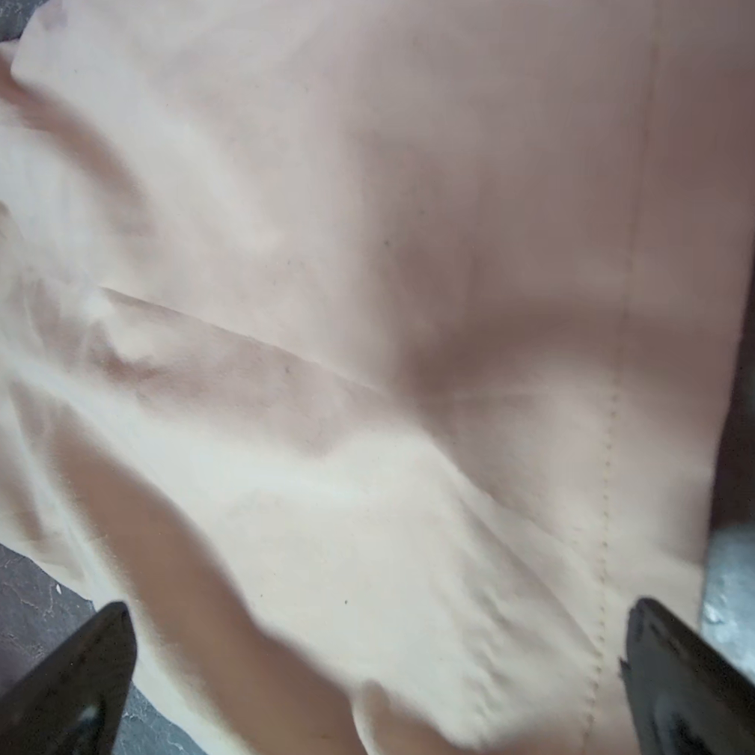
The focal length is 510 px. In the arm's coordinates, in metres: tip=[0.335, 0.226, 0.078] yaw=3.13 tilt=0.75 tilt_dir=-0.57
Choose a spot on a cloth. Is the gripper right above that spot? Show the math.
Cloth: pixel (283, 274)
Where the gripper would land: (482, 536)
Offset right in the picture ≈ -0.056 m
Offset up in the picture ≈ 0.065 m
Picture right, in the arm's axes = (cos(yaw), sin(yaw)) = (cos(3.13), sin(3.13)) = (-1.000, 0.012)
Picture up, in the arm's axes = (-sin(yaw), cos(yaw)) = (-0.012, -1.000)
Move = offset right × picture right + offset up × picture up = -0.056 × (-1.000, 0.012) + 0.065 × (-0.012, -1.000) = (0.055, -0.066) m
Target = tip + move = (0.335, 0.226) + (0.055, -0.066) = (0.390, 0.160) m
Distance to move = √(0.055² + (-0.066)²) = 0.086 m
Lined up (within 0.02 m)? 0.086 ≥ 0.02, so no
